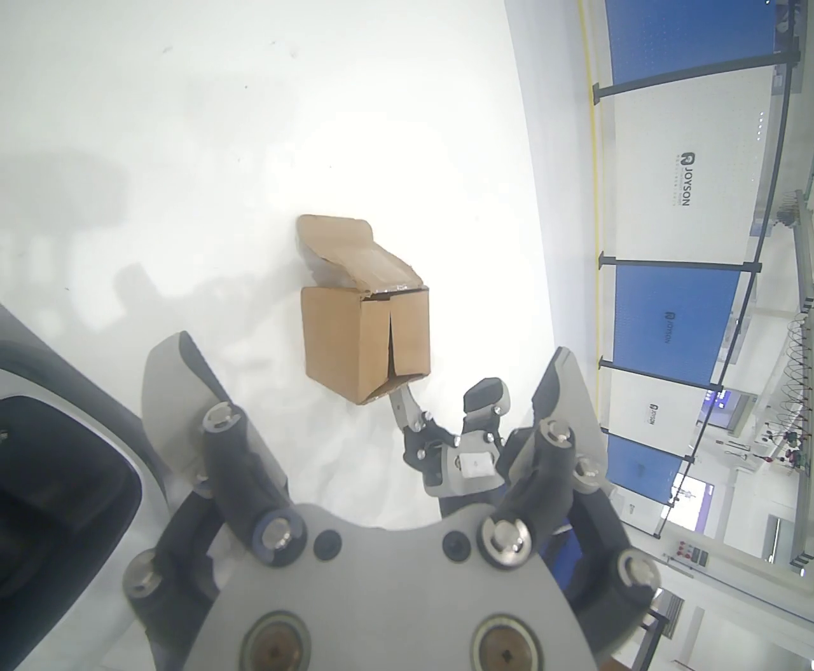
Operator: Planning a pinch grasp: is the cardboard @ column 365, row 336 narrower than the 20 cm finger gap?
(A) No (B) Yes
Robot: B
Operator: Work out how far the cardboard @ column 365, row 336 is from the camera's viewpoint.
(A) 46.0 cm (B) 10.7 cm (C) 22.2 cm (D) 5.2 cm
Robot: C
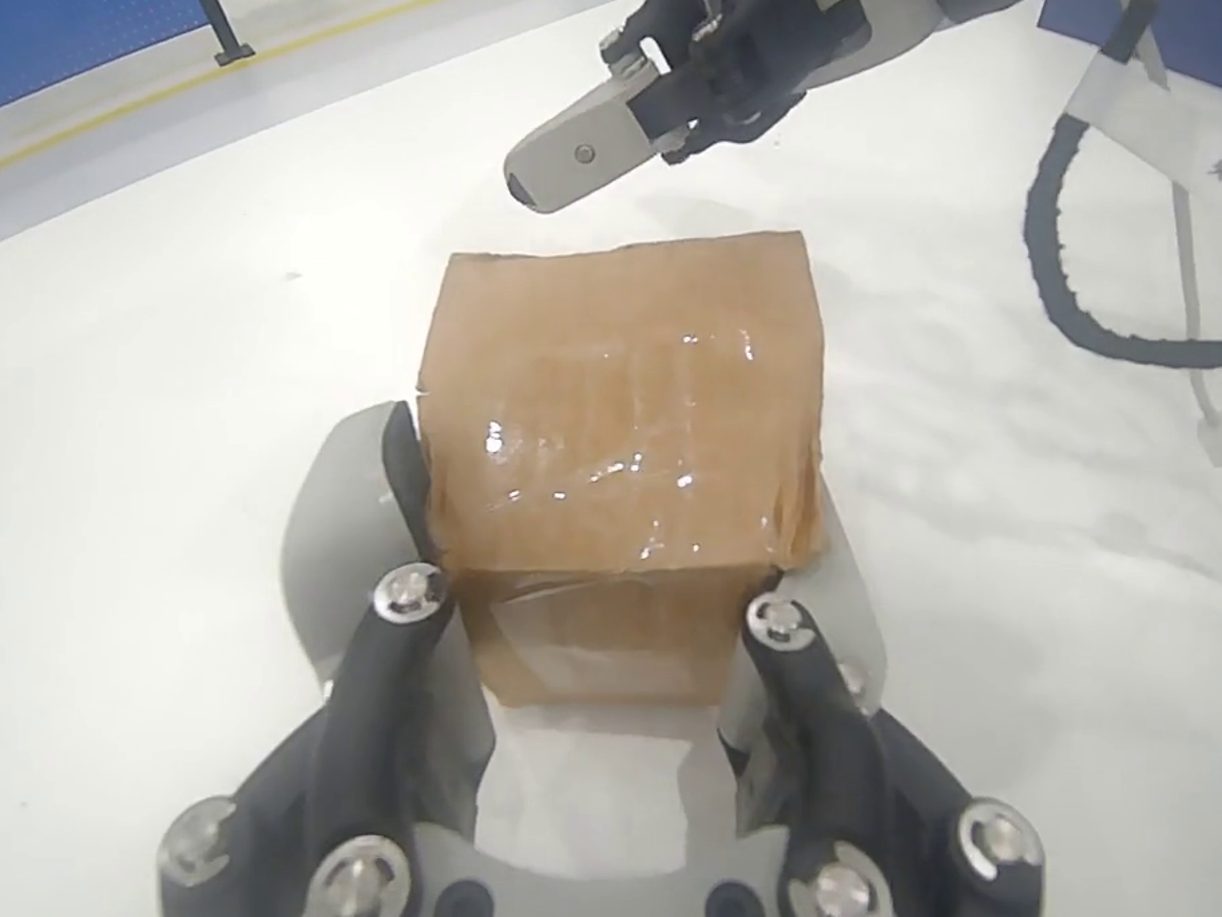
Operator: Work out how far the cardboard @ column 617, row 415 is from the camera's viewpoint.
(A) 45.2 cm (B) 88.5 cm (C) 11.8 cm (D) 23.1 cm
Robot: C
